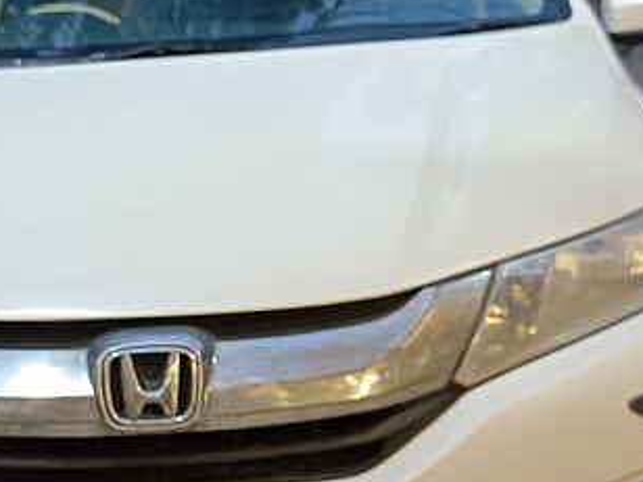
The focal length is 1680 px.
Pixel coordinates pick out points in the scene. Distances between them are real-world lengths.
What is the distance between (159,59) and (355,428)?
3.81 ft

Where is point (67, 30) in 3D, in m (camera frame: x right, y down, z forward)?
(-0.52, -0.43, 3.46)

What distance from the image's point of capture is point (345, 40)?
3.25 meters

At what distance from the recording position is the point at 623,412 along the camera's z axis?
2348 mm

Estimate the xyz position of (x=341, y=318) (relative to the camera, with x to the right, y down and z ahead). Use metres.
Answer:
(0.03, 0.11, 2.29)

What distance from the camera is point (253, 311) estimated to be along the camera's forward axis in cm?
227

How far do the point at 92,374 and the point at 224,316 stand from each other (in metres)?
0.19

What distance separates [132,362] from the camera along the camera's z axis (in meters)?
2.24

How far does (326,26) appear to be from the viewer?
3.35m

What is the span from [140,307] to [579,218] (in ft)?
2.21

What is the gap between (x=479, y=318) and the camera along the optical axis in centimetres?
233

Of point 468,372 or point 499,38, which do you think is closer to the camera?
point 468,372

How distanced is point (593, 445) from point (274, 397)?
1.48 feet

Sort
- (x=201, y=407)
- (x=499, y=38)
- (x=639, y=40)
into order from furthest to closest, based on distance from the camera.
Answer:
(x=639, y=40)
(x=499, y=38)
(x=201, y=407)

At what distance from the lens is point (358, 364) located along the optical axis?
2255 millimetres

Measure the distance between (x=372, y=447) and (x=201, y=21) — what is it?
1.39 meters

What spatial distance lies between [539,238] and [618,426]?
29cm

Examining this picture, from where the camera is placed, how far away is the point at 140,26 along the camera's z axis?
3447 millimetres

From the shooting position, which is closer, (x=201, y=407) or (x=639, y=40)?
(x=201, y=407)

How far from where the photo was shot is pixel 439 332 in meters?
2.30

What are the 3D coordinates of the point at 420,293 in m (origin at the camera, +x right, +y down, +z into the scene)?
(0.14, 0.07, 2.31)

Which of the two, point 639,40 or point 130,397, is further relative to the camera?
point 639,40

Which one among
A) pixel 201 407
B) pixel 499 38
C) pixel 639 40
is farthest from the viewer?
pixel 639 40
